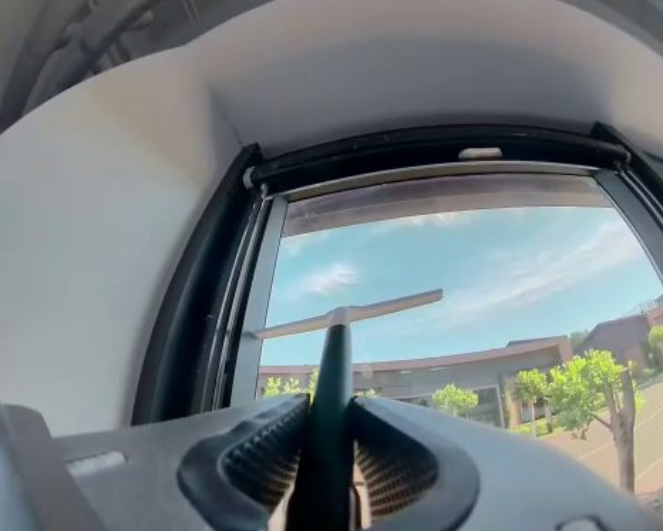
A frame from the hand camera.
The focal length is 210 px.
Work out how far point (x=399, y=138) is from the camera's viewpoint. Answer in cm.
34.3 centimetres
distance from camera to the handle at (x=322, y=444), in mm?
80 millimetres
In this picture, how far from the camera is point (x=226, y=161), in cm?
38.6 centimetres
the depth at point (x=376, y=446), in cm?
7.3 centimetres
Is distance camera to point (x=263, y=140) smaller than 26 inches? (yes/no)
yes
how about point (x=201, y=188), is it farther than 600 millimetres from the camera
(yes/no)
no
